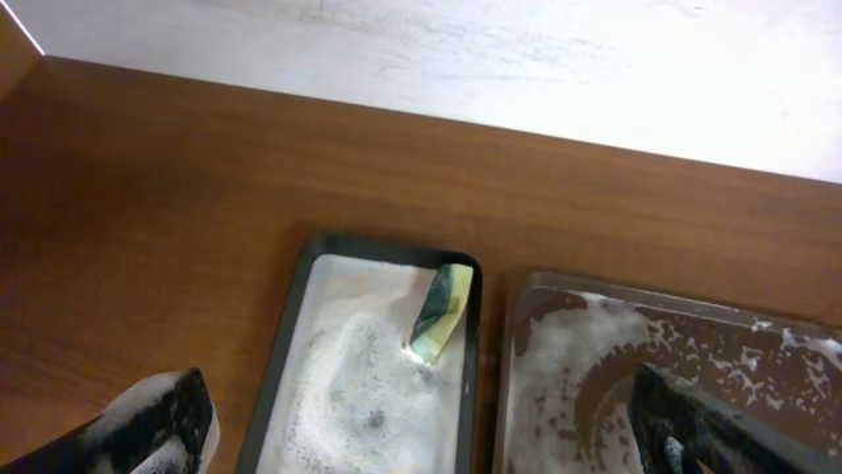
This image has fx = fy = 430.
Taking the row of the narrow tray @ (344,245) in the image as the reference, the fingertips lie below it.
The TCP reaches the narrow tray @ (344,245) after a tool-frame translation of 3.3 inches to the left, 5.5 inches down and 13.4 inches forward.
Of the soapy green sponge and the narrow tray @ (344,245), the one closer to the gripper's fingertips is the soapy green sponge.
